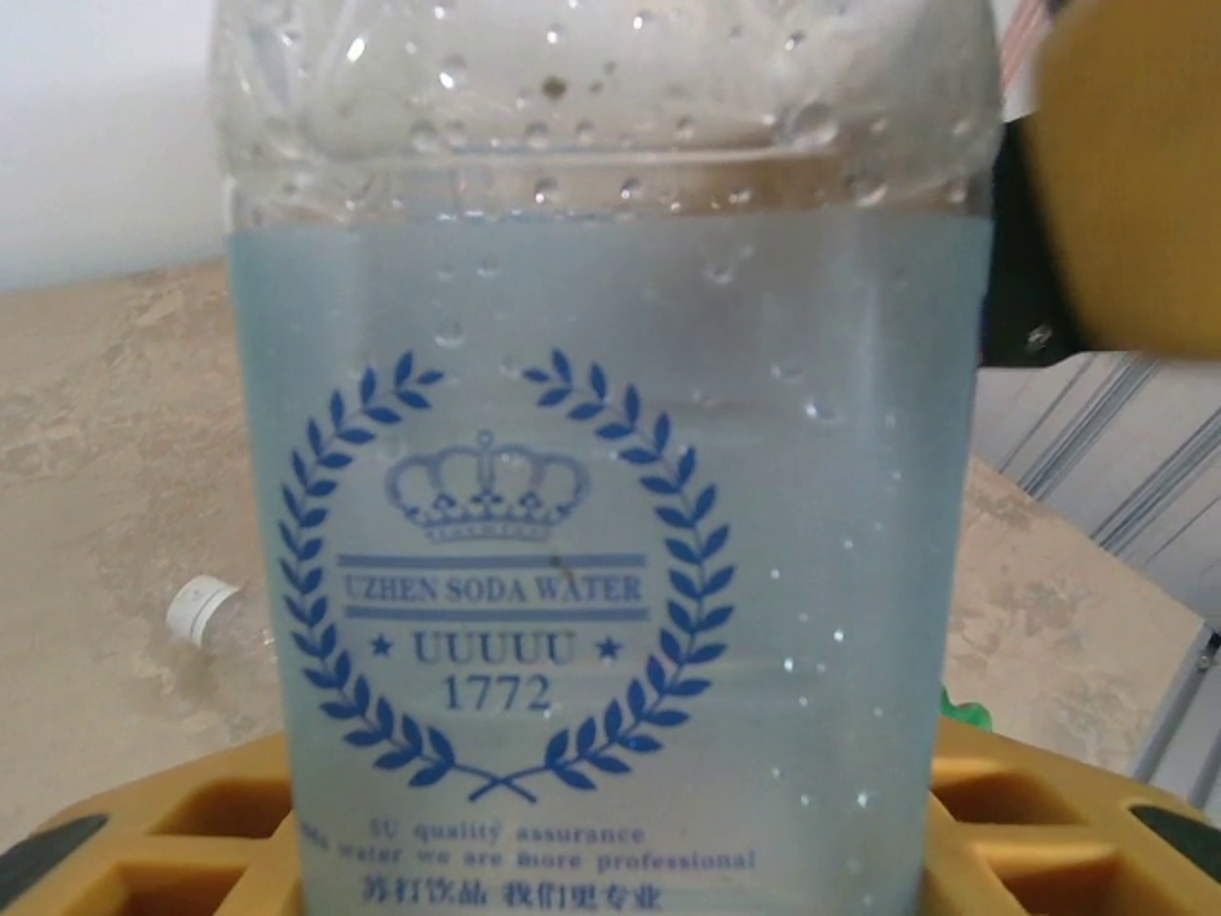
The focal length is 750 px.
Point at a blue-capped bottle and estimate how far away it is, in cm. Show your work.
Position in the image: (607, 285)
Edge pixels: (254, 458), (964, 458)
Apparent span = 964 − 254 = 710 px
Actual span ≈ 4.9 cm
Distance from the camera = focal length × actual span / apparent span = 750 × 4.9 / 710 = 5.2 cm
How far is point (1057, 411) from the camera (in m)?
0.66
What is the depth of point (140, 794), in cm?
6.8
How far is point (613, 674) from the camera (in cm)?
5.0
